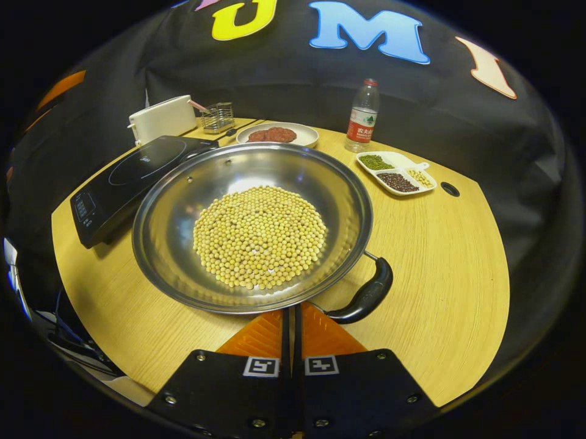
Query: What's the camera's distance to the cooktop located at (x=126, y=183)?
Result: 0.259 meters
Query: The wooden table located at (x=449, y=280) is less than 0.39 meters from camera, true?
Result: yes
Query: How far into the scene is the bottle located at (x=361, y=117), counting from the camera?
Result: 0.376 meters
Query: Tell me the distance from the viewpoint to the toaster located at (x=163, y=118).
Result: 0.437 meters
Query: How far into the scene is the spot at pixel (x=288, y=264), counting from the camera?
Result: 0.206 meters
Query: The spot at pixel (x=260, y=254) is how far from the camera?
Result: 0.215 meters
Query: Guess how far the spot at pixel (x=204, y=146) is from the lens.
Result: 0.360 meters
